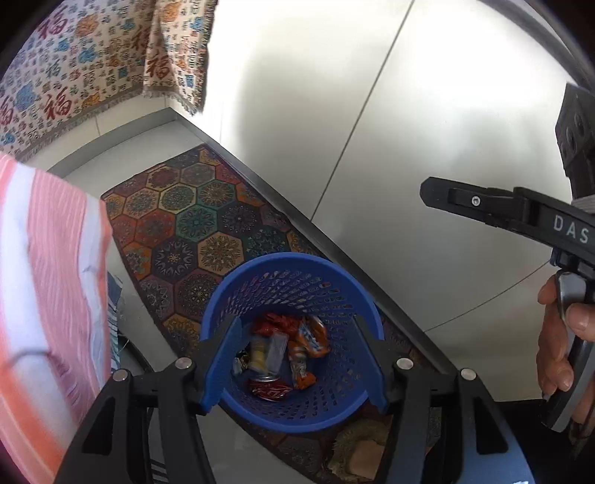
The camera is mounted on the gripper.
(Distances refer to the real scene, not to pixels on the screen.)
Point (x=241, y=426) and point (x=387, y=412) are 18.5 inches apart.
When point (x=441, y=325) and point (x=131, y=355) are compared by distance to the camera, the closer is point (x=131, y=355).
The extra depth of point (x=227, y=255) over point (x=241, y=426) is 7.7 inches.
